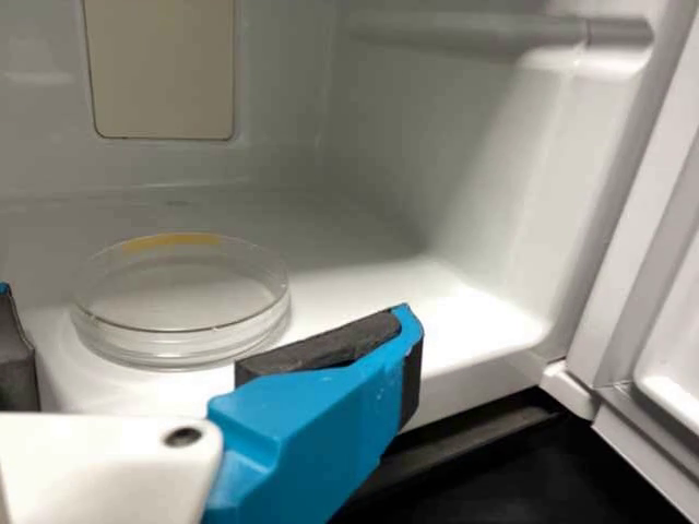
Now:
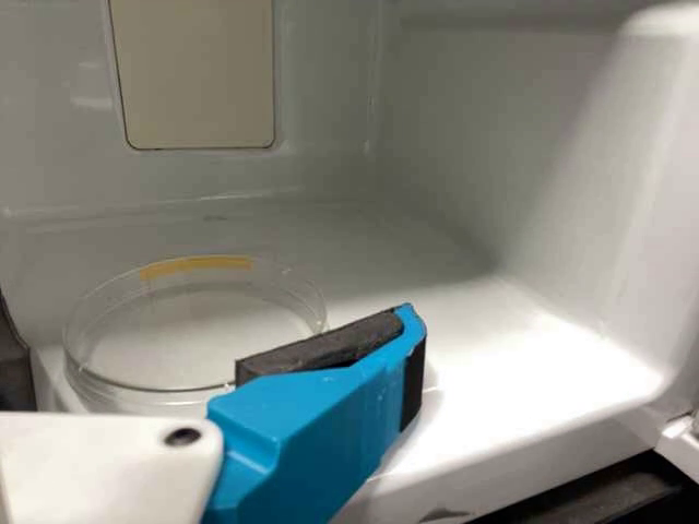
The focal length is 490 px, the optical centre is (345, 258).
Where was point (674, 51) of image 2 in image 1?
[554, 83]
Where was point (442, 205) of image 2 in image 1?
[382, 196]
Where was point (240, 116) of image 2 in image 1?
[202, 110]
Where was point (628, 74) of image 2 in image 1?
[522, 98]
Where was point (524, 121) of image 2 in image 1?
[447, 129]
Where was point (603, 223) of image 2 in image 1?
[503, 212]
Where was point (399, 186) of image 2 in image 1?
[344, 178]
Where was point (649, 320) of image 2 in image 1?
[534, 286]
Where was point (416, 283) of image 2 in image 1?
[359, 260]
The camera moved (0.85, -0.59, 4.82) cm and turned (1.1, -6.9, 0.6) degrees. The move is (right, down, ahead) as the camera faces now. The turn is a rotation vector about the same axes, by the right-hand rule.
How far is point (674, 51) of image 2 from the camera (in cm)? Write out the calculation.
Match in image 1: (554, 83)
Lens distortion: small
With the camera's turn undone = (554, 83) rotated by (-1.1, 6.9, -0.6) degrees = (624, 81)
Shift in x = 624 - 674 = -50 px
Pixels from centre = 624 - 345 = 279 px
Depth = (focal length × move right - pixels from centre × move ahead) / shift = (490 × 0.85 - 279 × 4.82) / (-50) = (416.5 - 1344.78) / (-50) = -928.28 / (-50) = 18.6 cm
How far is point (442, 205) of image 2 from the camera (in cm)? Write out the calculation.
Match in image 1: (382, 196)
Lens distortion: small
With the camera's turn undone = (382, 196) rotated by (-1.1, 6.9, -0.6) degrees = (441, 204)
Shift in x = 441 - 442 = -1 px, too small to triangulate
Estimated depth ≈ 31.8 cm
